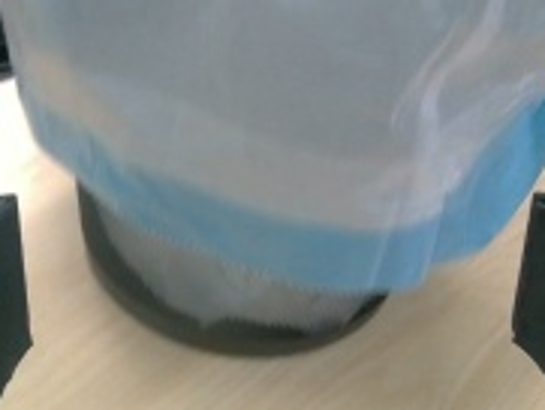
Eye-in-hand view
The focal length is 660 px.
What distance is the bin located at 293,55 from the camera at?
About 16.1 centimeters
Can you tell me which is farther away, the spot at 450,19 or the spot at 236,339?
The spot at 236,339
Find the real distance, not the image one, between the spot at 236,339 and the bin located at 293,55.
About 19.4 centimeters
